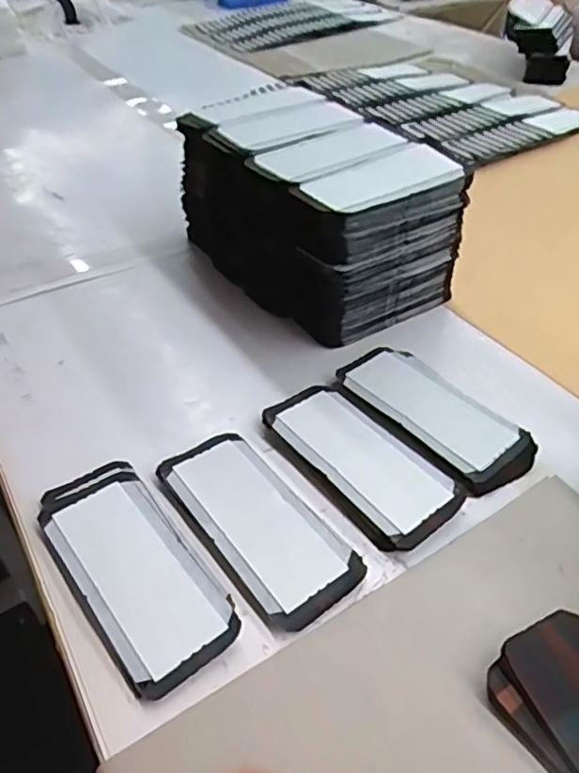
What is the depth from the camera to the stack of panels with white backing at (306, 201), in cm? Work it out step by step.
Edge pixels: (182, 201), (468, 201)
Real size parallel to the image plane ≈ 30.3 cm
Size in the image = 468 - 182 = 286 px
Focal length ≈ 610 px
Distance = focal length × real size / size in the image = 610 × 30.3 / 286 = 64.6 cm
